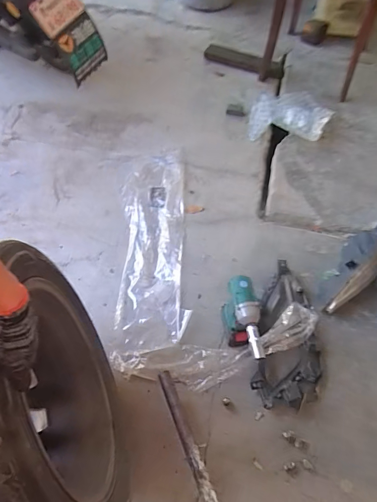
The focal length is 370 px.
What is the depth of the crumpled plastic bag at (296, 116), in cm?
153.0
